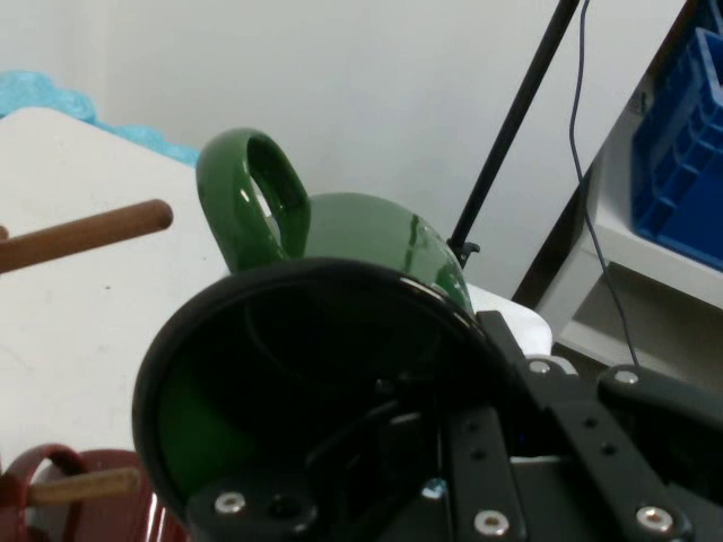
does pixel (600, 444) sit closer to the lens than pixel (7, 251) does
Yep.
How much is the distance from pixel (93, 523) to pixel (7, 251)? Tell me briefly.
15.2 cm or so.
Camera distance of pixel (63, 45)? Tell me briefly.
That's 93.7 cm.
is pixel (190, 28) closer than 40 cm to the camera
Nope.
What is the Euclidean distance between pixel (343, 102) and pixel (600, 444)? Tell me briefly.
It's about 98.8 cm.
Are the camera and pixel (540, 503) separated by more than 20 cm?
Nope.
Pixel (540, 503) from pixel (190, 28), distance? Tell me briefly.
Somewhere around 102.4 cm.
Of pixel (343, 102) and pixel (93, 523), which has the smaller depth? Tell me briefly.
Pixel (93, 523) is closest.
